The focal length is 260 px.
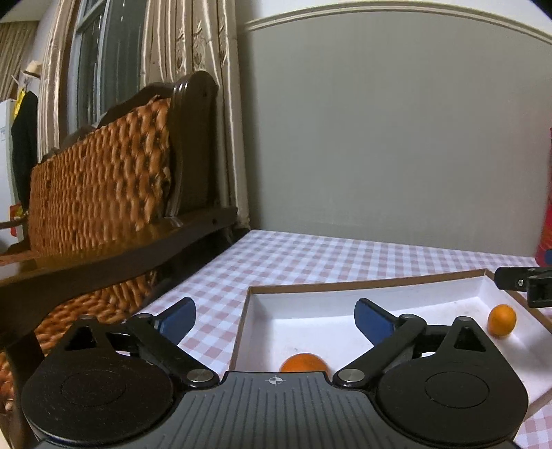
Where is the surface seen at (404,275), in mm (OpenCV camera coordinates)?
(206, 59, 376)

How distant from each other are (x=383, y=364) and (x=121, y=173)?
669mm

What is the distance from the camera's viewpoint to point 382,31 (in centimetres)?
39.3

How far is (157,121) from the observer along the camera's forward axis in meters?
0.495

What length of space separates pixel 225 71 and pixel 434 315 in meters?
0.639

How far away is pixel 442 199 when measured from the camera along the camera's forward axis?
465 mm

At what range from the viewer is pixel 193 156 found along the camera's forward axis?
526 millimetres

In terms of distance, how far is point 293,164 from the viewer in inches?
23.21

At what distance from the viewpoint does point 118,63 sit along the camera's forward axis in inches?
38.15

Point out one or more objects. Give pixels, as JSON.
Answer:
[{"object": "box", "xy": [362, 294]}]

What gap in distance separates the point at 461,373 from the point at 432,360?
0.011 meters

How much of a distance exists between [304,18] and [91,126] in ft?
2.773

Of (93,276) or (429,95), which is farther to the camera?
(429,95)

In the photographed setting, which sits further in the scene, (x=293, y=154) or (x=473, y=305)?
(x=293, y=154)

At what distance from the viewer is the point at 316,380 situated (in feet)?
0.197

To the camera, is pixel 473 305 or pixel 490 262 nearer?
pixel 473 305

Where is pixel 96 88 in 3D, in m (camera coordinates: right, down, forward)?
(-0.972, -0.809, 0.962)

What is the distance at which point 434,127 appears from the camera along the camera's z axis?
0.425 m
